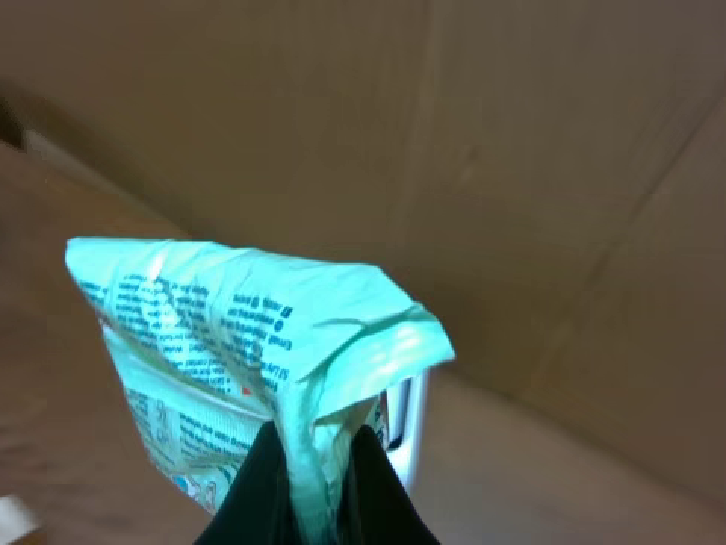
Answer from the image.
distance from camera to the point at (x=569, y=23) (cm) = 24
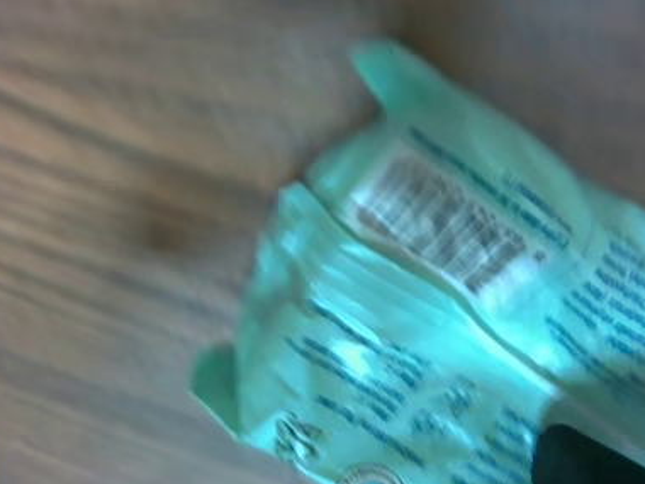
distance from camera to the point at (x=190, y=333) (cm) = 13
